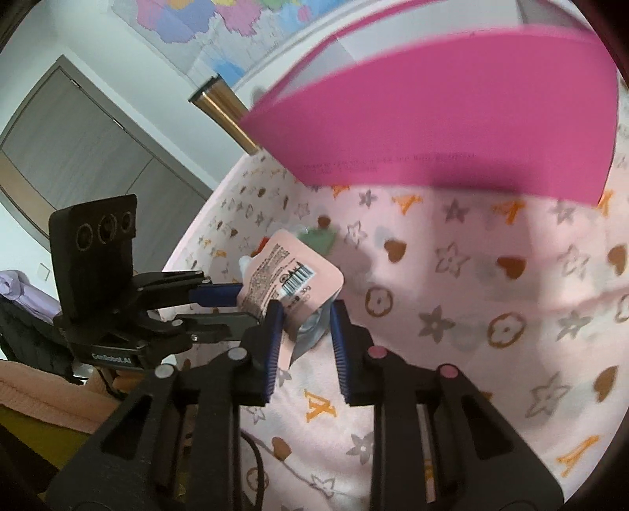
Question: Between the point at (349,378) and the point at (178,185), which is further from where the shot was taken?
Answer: The point at (178,185) is further.

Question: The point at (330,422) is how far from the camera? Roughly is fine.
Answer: The camera is 11 cm from the point at (330,422).

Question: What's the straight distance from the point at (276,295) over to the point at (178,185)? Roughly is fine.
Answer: About 142 cm, straight-line.

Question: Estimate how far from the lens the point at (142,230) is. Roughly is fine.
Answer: 115 cm or so.

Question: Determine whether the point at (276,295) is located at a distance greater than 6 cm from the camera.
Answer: yes

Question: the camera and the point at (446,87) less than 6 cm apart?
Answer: no

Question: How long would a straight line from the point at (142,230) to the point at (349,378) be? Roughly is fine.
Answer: Approximately 145 cm.

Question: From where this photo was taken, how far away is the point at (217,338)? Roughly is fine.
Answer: Somewhere near 13 cm.

